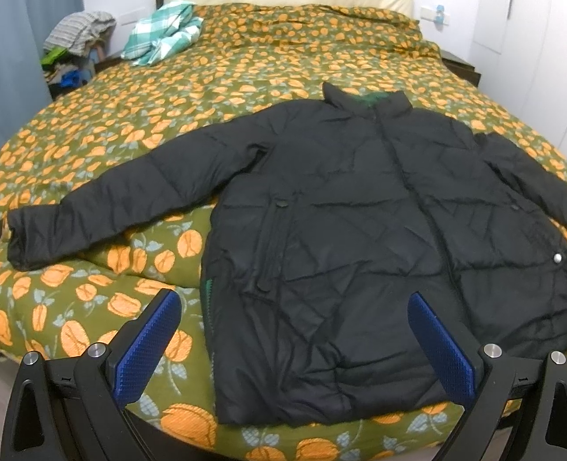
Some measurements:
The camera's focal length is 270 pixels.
the floral bedspread at <163, 107> z-depth ... 0.612 metres
range to the black quilted jacket at <383, 231> ... 0.292 metres
dist the floral bedspread at <163, 107> to pixel <170, 22> ... 1.000 metres
camera-to-pixel <455, 419> distance ... 0.170 metres
estimated 3D distance, the black quilted jacket at <383, 231> to pixel <455, 419> ... 0.221 metres
distance between pixel <398, 422> and pixel <413, 289> ... 0.129 metres
pixel <139, 364> camera range ... 0.072 metres
